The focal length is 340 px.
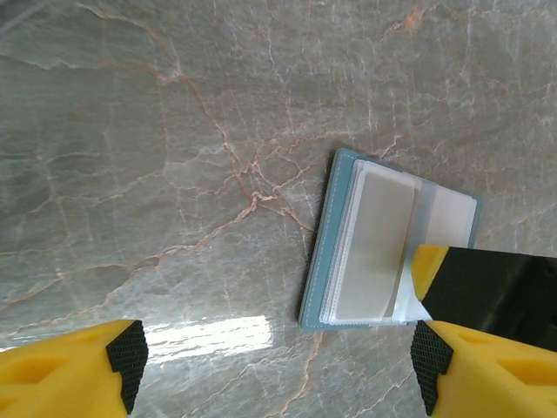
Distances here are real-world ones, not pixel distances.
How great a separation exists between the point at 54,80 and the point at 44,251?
0.206ft

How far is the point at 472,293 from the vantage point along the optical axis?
0.171 m

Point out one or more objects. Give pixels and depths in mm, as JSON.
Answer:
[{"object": "card holder", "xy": [335, 226], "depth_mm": 192}, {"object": "pale grey credit card", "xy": [379, 244], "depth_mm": 208}]

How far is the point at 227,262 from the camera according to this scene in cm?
16.8

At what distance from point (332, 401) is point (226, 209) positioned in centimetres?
15.0

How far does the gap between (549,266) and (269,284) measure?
0.131m

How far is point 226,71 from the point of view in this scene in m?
0.155

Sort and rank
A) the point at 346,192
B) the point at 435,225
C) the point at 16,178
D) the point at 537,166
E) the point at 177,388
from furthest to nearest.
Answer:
the point at 537,166 > the point at 435,225 > the point at 346,192 > the point at 177,388 > the point at 16,178

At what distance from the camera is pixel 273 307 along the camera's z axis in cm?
18.6

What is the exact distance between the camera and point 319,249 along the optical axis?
187mm

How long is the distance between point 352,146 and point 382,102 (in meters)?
0.036

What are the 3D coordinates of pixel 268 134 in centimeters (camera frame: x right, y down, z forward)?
(-0.3, -3.7, 17.0)

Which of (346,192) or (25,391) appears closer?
(25,391)

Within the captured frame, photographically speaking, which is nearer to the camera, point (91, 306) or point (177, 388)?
point (91, 306)

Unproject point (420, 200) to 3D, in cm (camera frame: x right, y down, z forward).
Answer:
(9.7, -0.6, 22.6)

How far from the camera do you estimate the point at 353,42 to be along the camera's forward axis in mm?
190

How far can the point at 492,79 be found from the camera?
266 mm

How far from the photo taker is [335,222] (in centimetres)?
19.1
